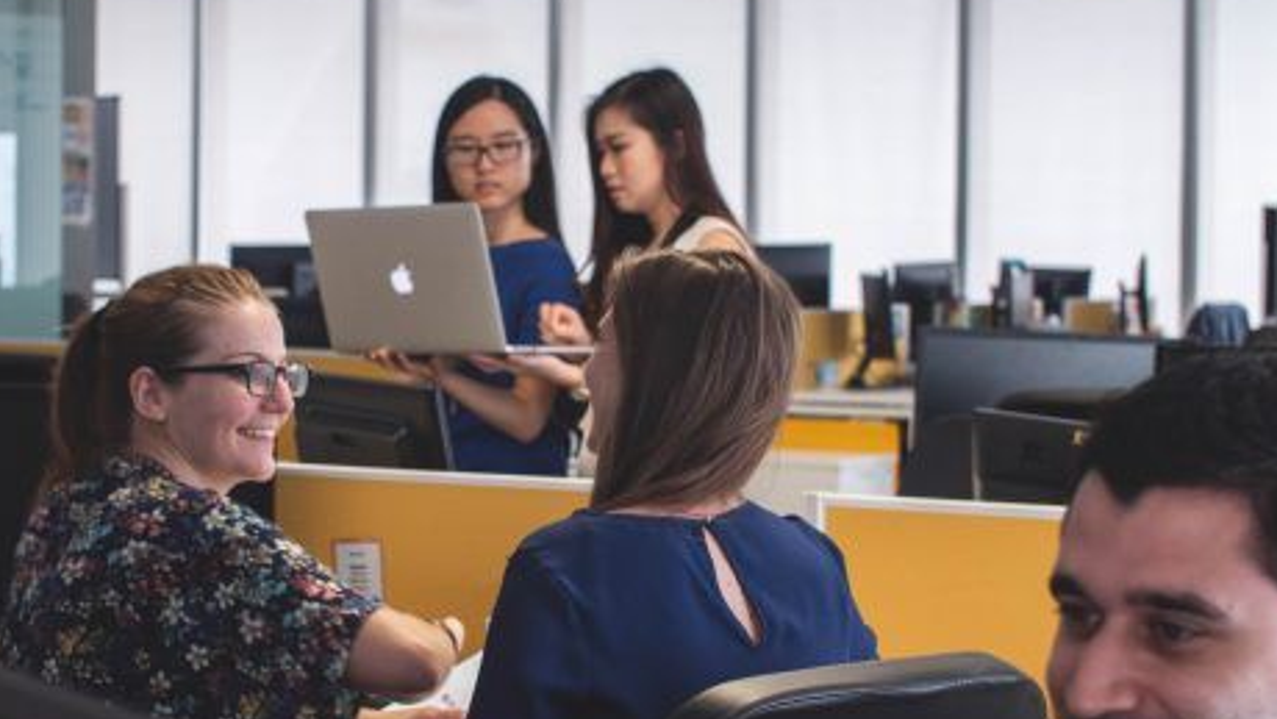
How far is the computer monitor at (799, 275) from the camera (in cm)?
1001.6
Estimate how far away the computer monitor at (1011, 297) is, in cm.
969.5
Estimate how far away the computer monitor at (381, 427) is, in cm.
349.2
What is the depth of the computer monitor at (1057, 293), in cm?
1050.0
